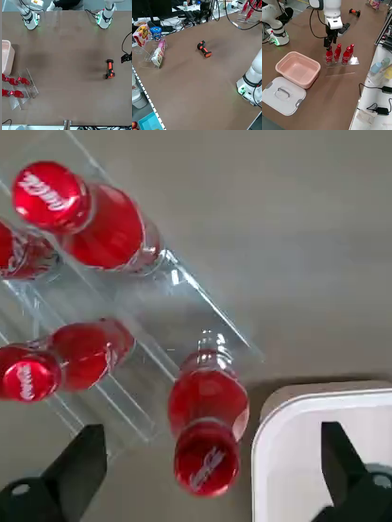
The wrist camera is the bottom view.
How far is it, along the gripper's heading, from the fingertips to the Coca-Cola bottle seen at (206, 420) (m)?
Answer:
0.016 m in the pointing direction.
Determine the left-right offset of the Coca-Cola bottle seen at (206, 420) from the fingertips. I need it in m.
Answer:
Should be 0.006 m to the left.
